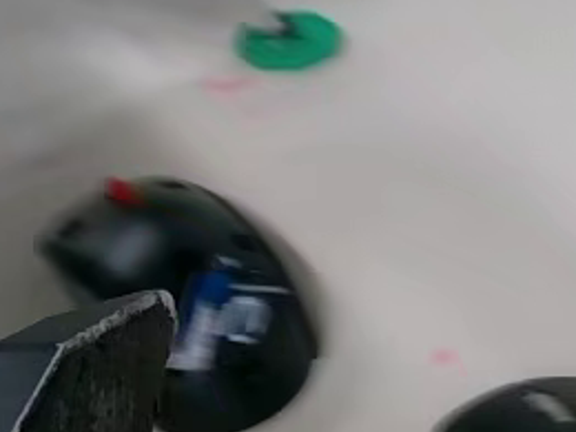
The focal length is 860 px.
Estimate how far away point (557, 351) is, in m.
0.261
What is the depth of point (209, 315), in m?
0.250
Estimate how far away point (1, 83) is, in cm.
37.6
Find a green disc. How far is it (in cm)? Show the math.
Location: (311, 38)
Opposite edges: (235, 40), (340, 40)
Apparent size = 340 - 235 = 105 px
Actual size ≈ 4.7 cm
Depth = focal length * actual size / apparent size = 860 * 4.7 / 105 = 38.5 cm
